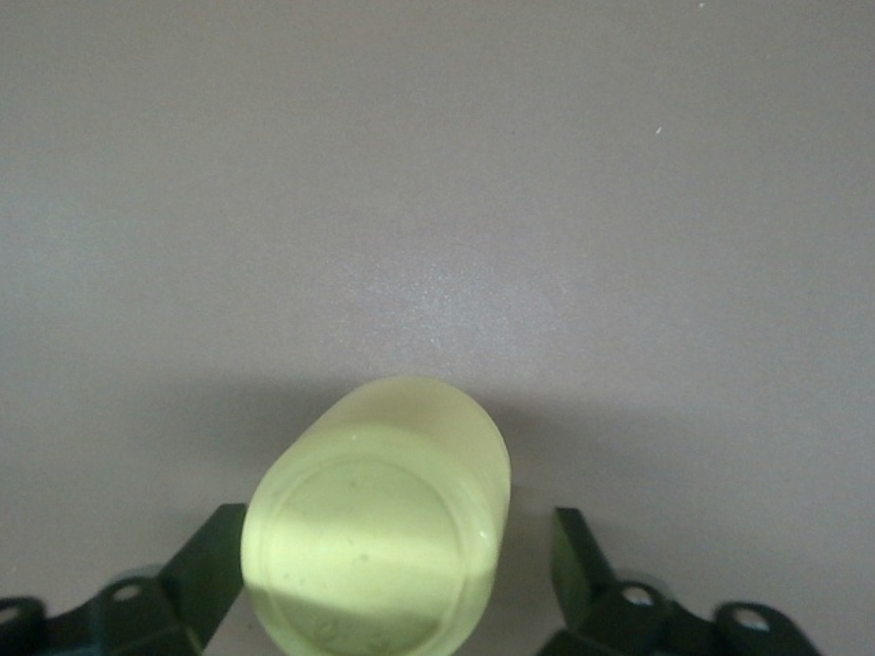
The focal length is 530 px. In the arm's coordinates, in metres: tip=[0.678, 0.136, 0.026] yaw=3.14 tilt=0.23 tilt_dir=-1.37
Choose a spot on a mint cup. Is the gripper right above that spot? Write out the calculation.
Mint cup: at (375, 525)
Going straight down, the gripper lands at: (406, 522)
Offset right in the image ≈ 0.000 m
Offset up in the image ≈ 0.013 m
Image right, in the arm's axes = (cos(yaw), sin(yaw)) = (cos(3.14), sin(3.14)) = (-1.000, 0.002)
Image up, in the arm's axes = (-sin(yaw), cos(yaw)) = (-0.002, -1.000)
Move = offset right × image right + offset up × image up = 0.000 × (-1.000, 0.002) + 0.013 × (-0.002, -1.000) = (0.000, -0.013) m
Target = tip + move = (0.678, 0.136) + (0.000, -0.013) = (0.678, 0.123) m
Length of the move = √(0.000² + (-0.013)²) = 0.013 m
Lined up (within 0.02 m)? 0.013 < 0.02, so yes
